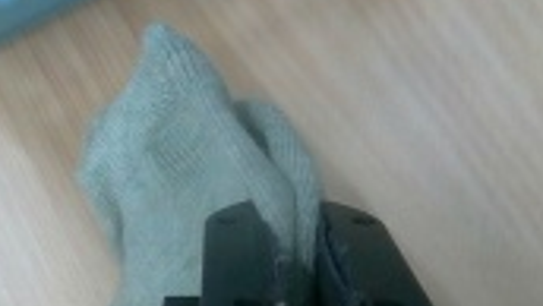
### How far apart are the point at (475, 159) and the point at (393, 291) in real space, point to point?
10.5 cm

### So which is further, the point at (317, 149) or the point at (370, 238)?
The point at (317, 149)

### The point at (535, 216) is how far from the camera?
17.2 cm

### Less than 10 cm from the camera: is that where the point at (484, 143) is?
No

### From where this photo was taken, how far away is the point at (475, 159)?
17.9 cm

